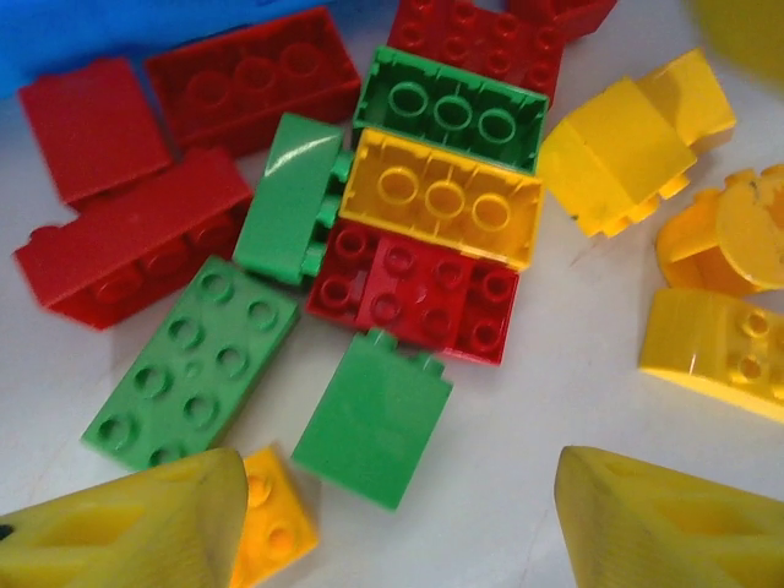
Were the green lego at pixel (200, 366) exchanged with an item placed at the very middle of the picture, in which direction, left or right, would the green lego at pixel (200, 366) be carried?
Right.

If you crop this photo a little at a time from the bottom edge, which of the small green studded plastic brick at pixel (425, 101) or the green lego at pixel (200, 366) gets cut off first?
The green lego.

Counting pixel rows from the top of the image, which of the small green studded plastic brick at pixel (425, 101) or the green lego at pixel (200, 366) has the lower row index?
The small green studded plastic brick.

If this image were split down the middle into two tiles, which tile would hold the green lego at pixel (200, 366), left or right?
Left.

